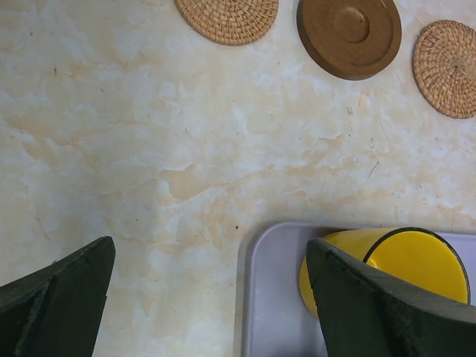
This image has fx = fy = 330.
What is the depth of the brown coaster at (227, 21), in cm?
31.1
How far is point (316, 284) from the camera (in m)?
0.135
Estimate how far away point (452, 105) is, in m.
0.340
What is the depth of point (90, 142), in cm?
26.2
